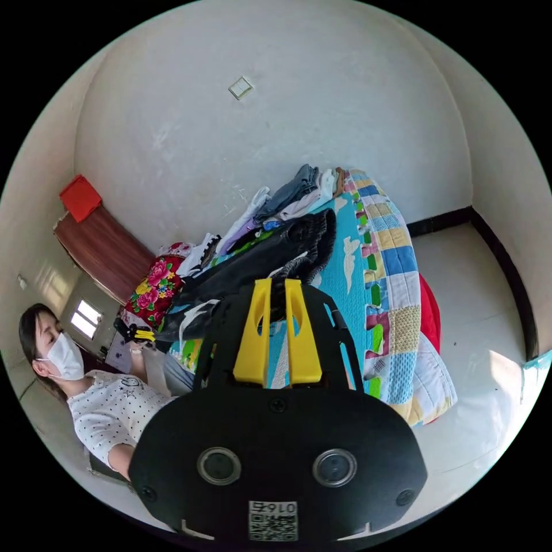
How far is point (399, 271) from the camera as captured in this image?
10.69 inches

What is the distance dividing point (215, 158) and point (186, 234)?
2.830 ft

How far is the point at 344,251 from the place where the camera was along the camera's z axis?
374 mm

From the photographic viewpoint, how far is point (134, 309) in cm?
111.5

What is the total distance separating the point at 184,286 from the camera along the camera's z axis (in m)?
1.131

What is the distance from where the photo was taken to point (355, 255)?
34.7cm

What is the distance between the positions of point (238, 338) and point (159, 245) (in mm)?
2198

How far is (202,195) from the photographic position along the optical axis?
3.465ft

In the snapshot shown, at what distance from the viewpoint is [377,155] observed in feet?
2.016

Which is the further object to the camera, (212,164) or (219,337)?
(212,164)

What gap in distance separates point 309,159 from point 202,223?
1.021m

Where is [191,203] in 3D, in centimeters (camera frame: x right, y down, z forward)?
(-71.5, -63.0, 113.1)

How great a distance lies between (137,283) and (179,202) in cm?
121.7

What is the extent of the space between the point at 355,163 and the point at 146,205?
5.887ft

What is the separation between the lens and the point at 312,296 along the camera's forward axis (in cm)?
9.8

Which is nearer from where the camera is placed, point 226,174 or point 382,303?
point 382,303

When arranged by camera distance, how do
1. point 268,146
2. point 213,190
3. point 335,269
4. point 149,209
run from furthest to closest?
point 149,209, point 213,190, point 268,146, point 335,269

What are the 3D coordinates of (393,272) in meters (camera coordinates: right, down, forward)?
(0.233, -0.016, 0.279)

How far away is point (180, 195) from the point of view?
1072 mm

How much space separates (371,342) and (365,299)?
82mm

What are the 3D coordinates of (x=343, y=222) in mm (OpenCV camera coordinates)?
(198, -175, 448)

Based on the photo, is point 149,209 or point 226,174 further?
point 149,209

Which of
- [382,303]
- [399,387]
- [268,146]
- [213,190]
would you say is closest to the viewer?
[399,387]
